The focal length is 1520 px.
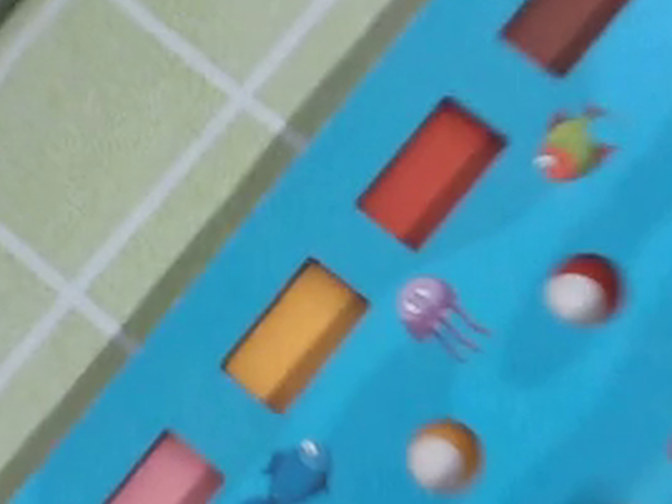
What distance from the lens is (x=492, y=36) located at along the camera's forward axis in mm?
262

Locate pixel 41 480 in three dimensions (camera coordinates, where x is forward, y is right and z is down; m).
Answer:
(0.255, -0.050, 0.039)

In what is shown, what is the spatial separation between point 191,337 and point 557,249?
0.06 metres

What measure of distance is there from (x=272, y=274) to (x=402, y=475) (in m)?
0.04

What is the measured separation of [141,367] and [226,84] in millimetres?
53

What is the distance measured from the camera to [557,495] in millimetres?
248

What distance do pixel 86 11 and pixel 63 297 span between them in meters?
0.05

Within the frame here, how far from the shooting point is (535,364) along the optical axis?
25.2cm

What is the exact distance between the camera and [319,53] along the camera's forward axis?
27.1cm

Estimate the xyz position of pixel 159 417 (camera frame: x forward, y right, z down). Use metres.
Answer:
(0.255, -0.030, 0.028)

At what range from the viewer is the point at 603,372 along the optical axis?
251mm

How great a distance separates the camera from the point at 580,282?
0.836 feet

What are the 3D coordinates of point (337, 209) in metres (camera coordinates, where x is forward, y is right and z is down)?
(0.259, 0.000, -0.007)

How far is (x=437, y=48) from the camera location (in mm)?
262

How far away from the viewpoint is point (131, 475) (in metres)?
0.26

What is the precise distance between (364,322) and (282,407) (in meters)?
0.02

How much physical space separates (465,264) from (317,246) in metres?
0.03

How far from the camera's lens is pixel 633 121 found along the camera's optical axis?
10.16 inches
